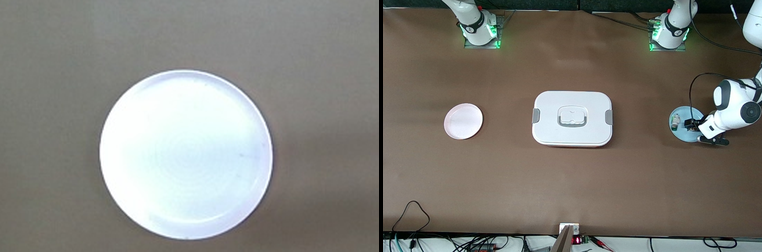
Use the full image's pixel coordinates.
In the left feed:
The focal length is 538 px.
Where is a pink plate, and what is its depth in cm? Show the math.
Position in the image: (185, 155)
Edge pixels: (99, 155), (273, 155)
Apparent size = 273 - 99 = 174 px
Real size ≈ 18.6 cm
Distance = focal length · real size / apparent size = 538 · 18.6 / 174 = 57.5 cm
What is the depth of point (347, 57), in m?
0.566
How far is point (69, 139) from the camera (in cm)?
59.0
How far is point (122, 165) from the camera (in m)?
0.585
